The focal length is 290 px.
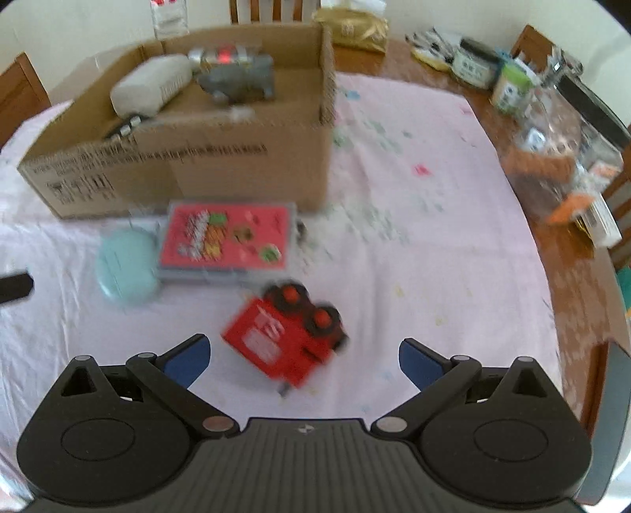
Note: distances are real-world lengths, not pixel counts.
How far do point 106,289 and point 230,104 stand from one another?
205 mm

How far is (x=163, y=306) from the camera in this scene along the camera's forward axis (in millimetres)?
174

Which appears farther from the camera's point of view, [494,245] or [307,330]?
[494,245]

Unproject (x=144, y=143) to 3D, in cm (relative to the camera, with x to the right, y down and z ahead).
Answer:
(-9.4, -7.4, 14.1)

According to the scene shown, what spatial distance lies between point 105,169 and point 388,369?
0.223 meters

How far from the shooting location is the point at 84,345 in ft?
0.513

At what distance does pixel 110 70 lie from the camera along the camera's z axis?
219 millimetres

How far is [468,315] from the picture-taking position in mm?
179

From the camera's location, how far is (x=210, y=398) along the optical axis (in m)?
0.151

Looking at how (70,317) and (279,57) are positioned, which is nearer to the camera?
(70,317)

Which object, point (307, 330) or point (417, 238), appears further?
point (417, 238)

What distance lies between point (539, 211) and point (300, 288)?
0.254 metres

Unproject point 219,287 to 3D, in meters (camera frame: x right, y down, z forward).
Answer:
(-0.055, 0.011, 0.182)

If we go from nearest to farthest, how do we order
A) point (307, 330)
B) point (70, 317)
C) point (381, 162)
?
point (307, 330), point (70, 317), point (381, 162)

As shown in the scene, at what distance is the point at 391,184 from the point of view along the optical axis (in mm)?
229

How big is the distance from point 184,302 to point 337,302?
0.098 m

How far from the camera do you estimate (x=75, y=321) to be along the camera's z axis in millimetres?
164

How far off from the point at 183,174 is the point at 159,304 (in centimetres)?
8.5

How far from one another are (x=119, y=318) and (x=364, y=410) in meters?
0.166

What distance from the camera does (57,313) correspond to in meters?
0.165

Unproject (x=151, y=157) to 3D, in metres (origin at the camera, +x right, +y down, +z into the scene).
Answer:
(-0.093, -0.068, 0.151)

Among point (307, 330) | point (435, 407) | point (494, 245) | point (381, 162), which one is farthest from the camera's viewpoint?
point (381, 162)

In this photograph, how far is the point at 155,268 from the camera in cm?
16.4
